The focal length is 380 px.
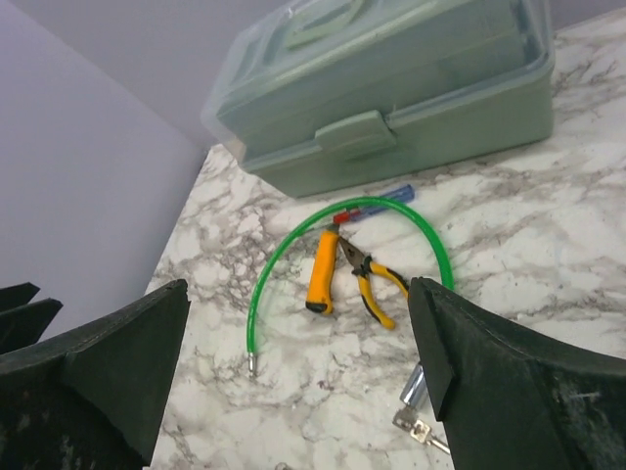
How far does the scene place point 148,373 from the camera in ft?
0.367

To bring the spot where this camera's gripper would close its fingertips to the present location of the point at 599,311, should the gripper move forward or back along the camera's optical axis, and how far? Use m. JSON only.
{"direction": "forward", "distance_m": 0.183}

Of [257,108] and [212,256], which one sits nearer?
[257,108]

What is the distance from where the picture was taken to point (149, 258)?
2.921 feet

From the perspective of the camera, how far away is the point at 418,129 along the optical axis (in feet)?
1.451

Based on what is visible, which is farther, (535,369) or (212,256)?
(212,256)

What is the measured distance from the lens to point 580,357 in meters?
0.070

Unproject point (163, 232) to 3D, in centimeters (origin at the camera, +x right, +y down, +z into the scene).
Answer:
(-36.7, -1.3, 92.4)

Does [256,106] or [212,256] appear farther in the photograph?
[212,256]

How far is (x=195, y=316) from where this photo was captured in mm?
673

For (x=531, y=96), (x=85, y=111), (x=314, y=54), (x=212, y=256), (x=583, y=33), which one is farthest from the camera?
(x=85, y=111)

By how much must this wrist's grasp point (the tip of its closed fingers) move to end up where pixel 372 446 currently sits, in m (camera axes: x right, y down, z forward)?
(0.064, 0.194, 0.242)

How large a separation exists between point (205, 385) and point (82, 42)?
719 millimetres

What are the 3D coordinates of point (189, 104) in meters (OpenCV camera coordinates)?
(-0.288, -0.303, 0.868)

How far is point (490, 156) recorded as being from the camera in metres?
0.473

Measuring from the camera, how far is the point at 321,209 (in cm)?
61.5

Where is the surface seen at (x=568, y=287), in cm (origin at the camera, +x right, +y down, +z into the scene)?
(23.6, 4.6, 35.5)

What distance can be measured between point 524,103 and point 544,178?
0.088 meters

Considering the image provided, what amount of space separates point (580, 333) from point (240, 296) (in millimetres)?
463

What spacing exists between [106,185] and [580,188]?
0.851 m

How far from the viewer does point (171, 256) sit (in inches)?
32.57

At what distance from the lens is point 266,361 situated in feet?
1.736

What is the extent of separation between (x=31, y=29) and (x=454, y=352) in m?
0.969

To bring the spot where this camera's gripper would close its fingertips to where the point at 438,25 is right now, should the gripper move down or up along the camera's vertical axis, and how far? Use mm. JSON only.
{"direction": "up", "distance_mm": 214}

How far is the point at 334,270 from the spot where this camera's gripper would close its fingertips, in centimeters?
38.7

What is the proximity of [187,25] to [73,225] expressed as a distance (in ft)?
1.477

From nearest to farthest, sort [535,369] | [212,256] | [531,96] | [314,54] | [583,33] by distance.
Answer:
[535,369]
[531,96]
[314,54]
[583,33]
[212,256]
